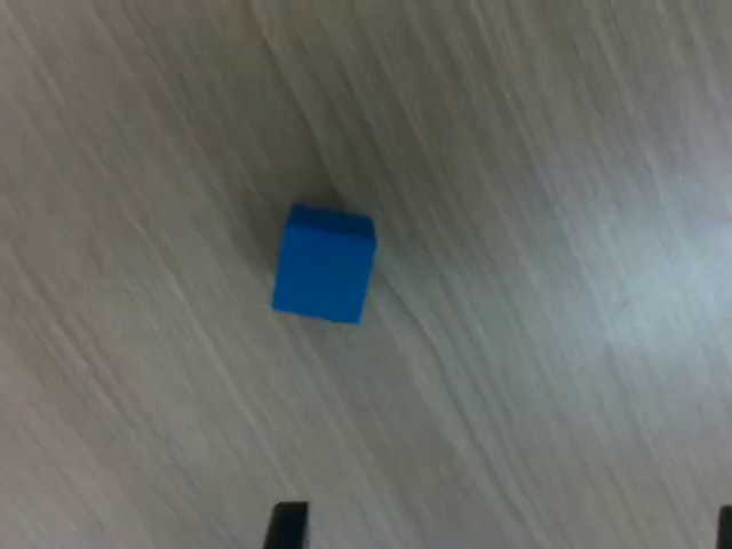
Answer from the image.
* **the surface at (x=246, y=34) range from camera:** 0.194 meters.
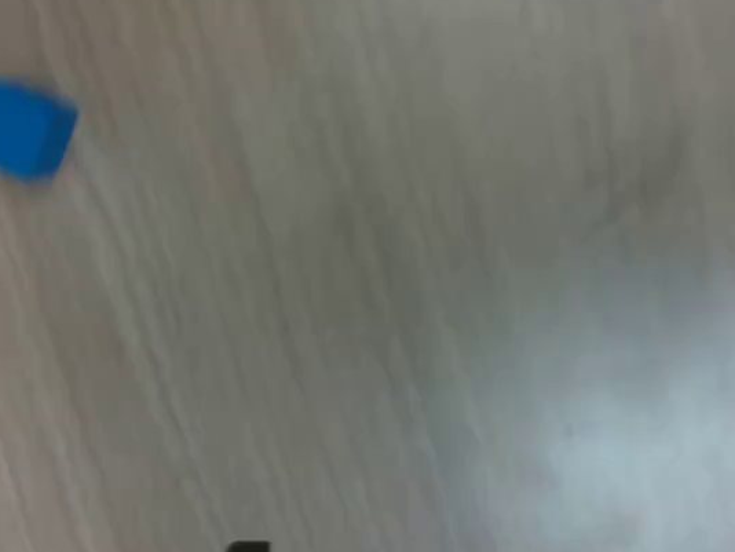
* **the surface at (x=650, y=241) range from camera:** 0.296 meters.
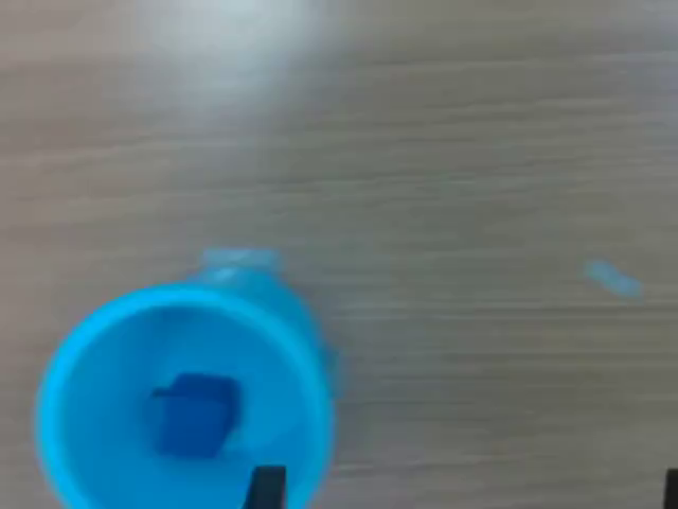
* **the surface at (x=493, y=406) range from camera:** 0.294 meters.
